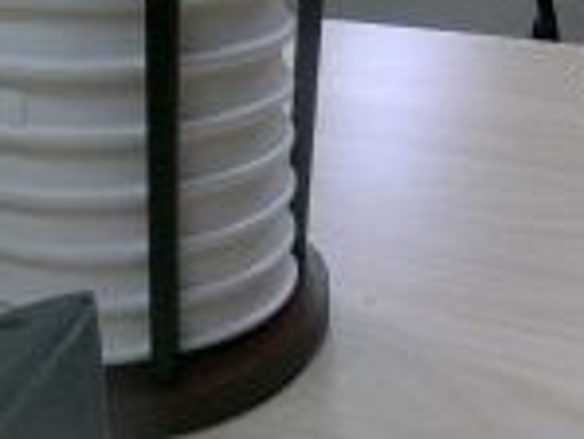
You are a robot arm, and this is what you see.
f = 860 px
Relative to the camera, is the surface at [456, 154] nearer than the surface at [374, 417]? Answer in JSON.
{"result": false}
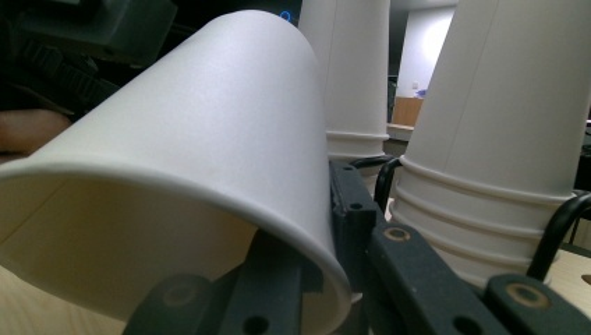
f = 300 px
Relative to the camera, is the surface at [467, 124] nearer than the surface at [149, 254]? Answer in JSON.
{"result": false}
